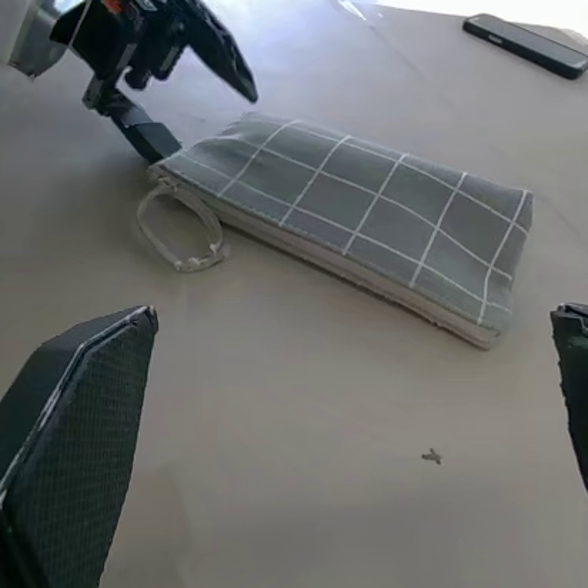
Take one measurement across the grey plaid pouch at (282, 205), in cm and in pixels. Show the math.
Actual span ≈ 22.9 cm
Edges: (151, 172), (515, 265)
Apparent span = √((515 - 151)² + (265 - 172)²) = 376 px
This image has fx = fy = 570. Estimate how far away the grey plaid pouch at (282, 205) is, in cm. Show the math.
Distance from the camera = focal length · actual span / apparent span = 570 · 22.9 / 376 = 34.7 cm
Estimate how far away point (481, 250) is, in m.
0.344
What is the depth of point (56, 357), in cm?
7.4
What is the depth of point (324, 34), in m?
0.624
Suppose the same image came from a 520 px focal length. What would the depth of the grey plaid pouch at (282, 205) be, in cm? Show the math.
Distance from the camera = focal length · actual span / apparent span = 520 · 22.9 / 376 = 31.7 cm
